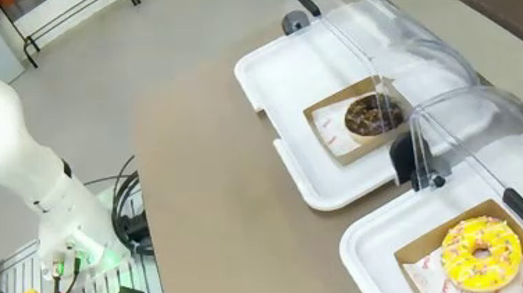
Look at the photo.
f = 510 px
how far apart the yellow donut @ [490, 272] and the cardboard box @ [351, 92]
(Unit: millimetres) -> It comes to 399 millimetres.
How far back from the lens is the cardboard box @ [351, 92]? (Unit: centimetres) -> It's 81.7 centimetres away.
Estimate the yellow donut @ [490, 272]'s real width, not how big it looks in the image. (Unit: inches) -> About 3.7 inches across.
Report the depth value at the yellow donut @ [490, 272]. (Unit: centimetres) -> Approximately 54.2 centimetres.
